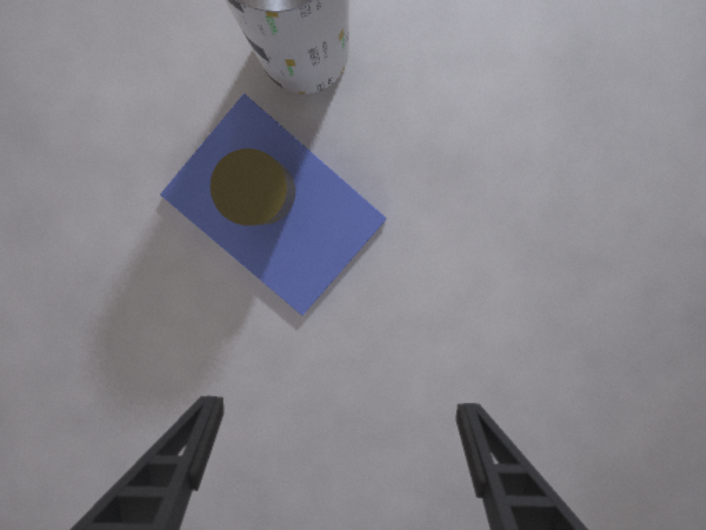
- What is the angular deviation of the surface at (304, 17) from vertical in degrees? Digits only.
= 0
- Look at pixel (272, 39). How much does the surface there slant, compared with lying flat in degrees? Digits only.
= 90
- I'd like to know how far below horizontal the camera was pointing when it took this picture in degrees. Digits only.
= 85
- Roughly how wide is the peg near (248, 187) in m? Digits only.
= 0.04
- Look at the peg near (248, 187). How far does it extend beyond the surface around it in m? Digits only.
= 0.05
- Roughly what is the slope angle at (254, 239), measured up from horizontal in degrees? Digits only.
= 0
